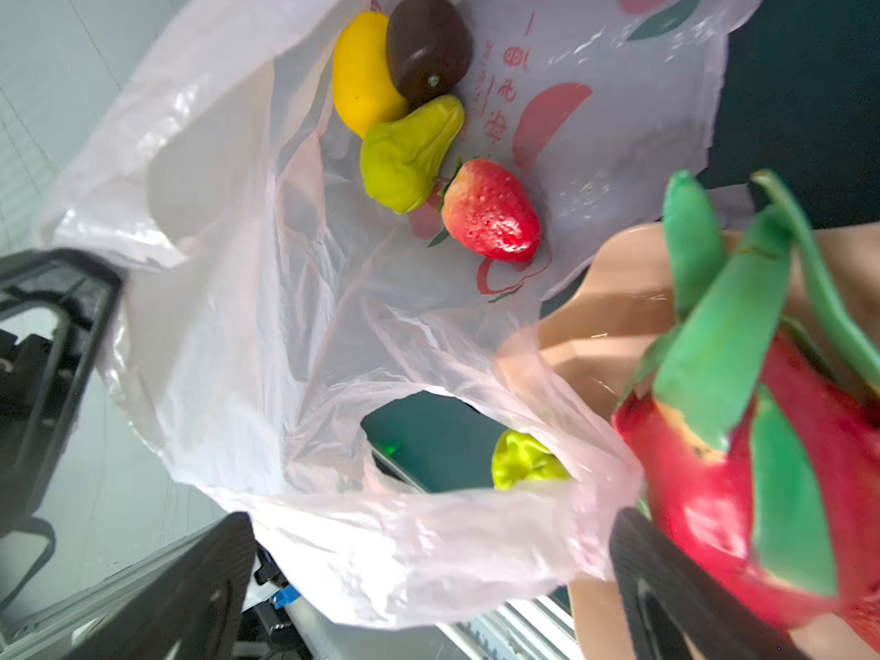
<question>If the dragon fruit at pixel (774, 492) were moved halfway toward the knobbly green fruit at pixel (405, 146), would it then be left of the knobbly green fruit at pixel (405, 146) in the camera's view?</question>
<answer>No.</answer>
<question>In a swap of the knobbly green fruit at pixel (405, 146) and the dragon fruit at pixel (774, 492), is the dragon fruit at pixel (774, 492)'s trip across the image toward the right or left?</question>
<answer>Left.</answer>
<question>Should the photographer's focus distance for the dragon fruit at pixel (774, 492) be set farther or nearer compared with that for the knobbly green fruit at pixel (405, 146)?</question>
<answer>Nearer.</answer>
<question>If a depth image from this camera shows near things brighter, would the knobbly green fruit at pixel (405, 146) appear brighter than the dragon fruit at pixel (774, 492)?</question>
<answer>No.</answer>
